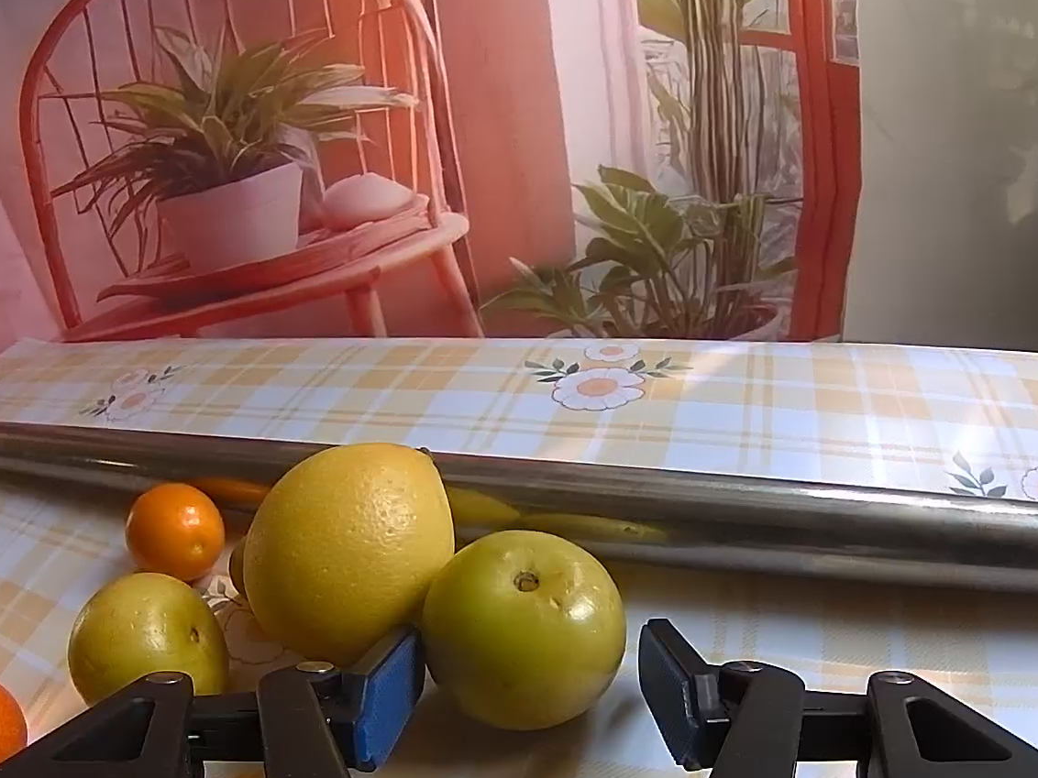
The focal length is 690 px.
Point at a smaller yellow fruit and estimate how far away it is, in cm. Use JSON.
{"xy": [149, 651], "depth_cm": 14.9}
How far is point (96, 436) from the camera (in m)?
0.26
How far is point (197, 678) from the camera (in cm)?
15.6
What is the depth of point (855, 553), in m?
0.17
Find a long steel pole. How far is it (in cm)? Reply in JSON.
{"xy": [747, 513], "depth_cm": 17.5}
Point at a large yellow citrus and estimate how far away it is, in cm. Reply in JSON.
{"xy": [350, 550], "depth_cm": 15.1}
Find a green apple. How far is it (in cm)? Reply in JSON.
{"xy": [524, 628], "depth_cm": 12.9}
